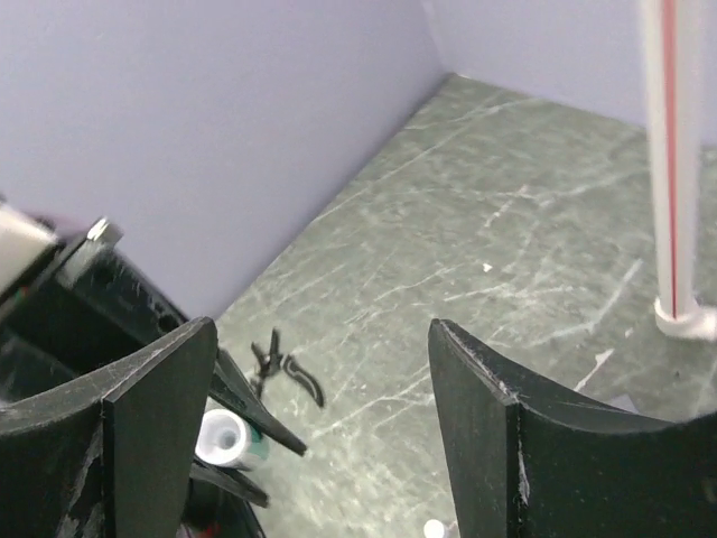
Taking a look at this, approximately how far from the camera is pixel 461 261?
66.2 cm

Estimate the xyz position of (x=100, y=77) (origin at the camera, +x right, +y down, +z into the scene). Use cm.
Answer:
(-32.4, -23.9, 59.3)

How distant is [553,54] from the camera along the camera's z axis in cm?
67.2

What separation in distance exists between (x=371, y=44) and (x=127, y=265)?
2.337ft

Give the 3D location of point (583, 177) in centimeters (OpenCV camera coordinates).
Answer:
(29.2, -11.9, 64.0)

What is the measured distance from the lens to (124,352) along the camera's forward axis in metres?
0.21

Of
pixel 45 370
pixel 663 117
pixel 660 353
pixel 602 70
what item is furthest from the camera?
pixel 602 70

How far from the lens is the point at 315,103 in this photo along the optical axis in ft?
2.56

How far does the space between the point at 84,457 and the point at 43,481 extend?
0.01 meters

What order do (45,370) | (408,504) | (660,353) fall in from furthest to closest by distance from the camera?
1. (408,504)
2. (660,353)
3. (45,370)

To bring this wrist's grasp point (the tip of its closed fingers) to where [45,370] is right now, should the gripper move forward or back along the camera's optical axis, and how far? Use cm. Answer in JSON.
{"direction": "forward", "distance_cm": 2.5}

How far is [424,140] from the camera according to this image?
0.82 meters

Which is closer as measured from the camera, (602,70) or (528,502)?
(528,502)

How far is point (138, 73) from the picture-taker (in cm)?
61.5

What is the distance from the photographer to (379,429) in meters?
0.59

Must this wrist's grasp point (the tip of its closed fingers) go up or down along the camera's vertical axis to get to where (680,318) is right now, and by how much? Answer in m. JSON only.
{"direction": "down", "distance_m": 0.028}

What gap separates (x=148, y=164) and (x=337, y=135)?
1.035ft

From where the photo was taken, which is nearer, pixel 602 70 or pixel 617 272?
pixel 617 272

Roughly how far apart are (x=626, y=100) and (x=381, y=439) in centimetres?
52.9

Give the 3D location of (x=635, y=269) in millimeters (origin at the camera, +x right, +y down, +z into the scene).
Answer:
(308, 1, 548)

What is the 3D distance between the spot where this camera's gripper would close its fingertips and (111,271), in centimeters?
9.4

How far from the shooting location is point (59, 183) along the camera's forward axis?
621 mm

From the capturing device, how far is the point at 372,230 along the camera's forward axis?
2.532 feet

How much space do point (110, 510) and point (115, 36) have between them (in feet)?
2.14

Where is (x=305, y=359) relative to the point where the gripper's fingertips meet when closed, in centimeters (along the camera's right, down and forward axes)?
(-6.6, 11.2, 55.3)

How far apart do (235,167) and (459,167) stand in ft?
1.14
